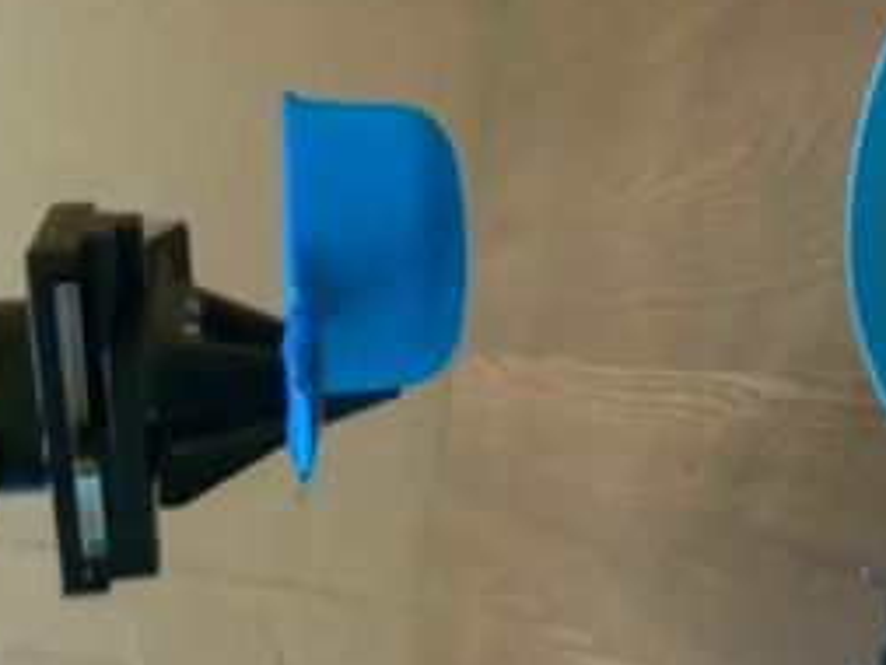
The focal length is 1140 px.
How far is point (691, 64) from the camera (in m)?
0.660
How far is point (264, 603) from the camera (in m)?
0.951
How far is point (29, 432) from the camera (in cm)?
30.3
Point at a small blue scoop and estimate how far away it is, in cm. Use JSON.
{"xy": [376, 187], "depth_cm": 30.5}
